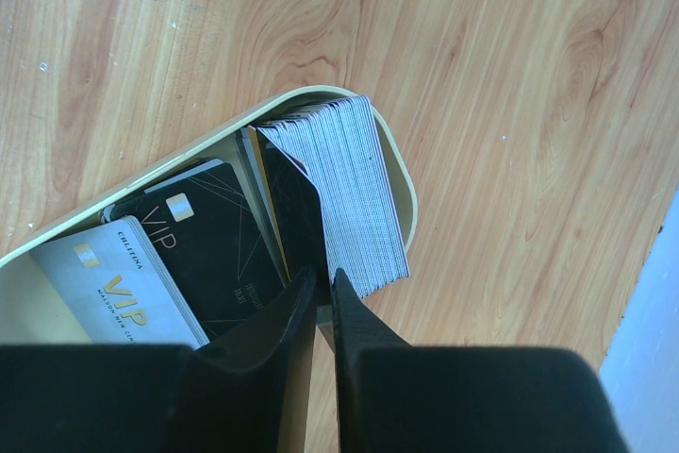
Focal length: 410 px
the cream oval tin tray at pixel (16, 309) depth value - 0.176 m
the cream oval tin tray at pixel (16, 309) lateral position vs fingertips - left by 0.135 m
